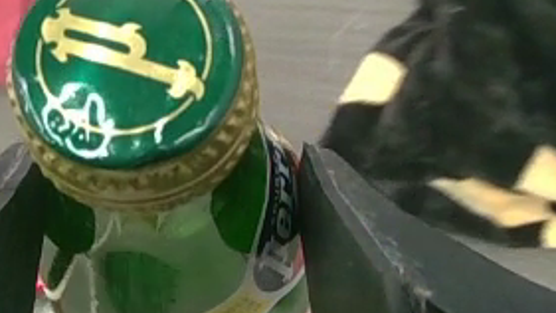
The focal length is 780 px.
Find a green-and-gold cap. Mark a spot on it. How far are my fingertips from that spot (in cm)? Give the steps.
Where the fingertips would meet: at (171, 163), depth ≈ 14.9 cm
Green-and-gold cap: at (135, 92), depth ≈ 10.8 cm
Forward = object depth − fingertip depth = 10.8 − 14.9 = -4.1 cm
Right of the fingertips ≈ -0.4 cm
Down from the fingertips ≈ -1.5 cm
Distance = √(forward² + right² + down²) = √((-4.1)² + (-0.4)² + (-1.5)²) = 4.4 cm
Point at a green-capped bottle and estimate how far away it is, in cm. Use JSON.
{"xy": [175, 258], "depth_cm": 13.3}
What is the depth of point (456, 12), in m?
0.495
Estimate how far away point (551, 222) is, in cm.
47.2
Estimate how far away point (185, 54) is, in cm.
11.0
